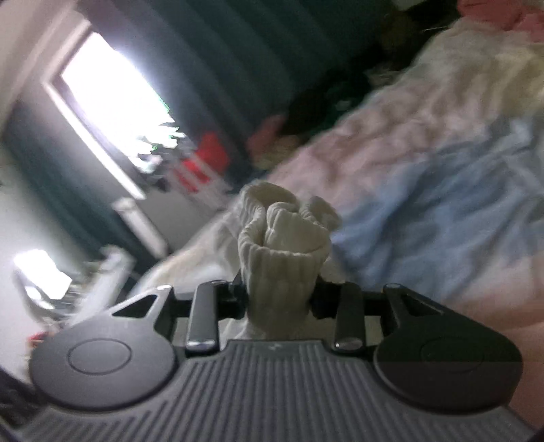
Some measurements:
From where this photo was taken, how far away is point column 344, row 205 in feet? The depth is 1.1ft.
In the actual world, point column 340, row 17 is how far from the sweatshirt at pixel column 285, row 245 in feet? approx 5.6ft
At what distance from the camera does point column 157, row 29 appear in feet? Around 3.8ft.
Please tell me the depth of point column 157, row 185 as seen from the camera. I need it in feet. That's 5.7ft.
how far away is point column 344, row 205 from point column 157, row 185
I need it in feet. Just about 5.6ft.
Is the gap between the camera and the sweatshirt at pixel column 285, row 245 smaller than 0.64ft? yes
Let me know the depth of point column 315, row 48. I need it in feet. 4.2ft from the camera.
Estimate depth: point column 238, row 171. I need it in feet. It's roughly 5.1ft from the lens.
